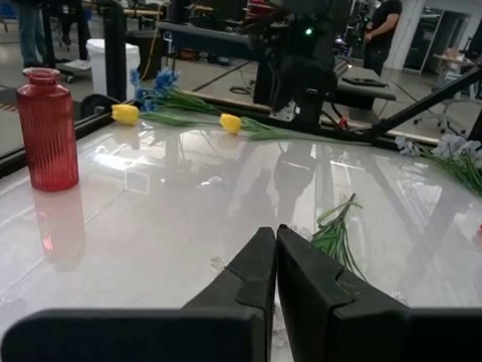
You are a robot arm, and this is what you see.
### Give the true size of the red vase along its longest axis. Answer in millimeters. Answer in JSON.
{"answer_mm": 136}

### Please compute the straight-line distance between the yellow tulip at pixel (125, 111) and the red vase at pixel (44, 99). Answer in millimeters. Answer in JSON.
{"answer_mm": 259}

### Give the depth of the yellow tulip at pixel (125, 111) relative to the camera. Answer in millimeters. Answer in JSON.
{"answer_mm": 595}

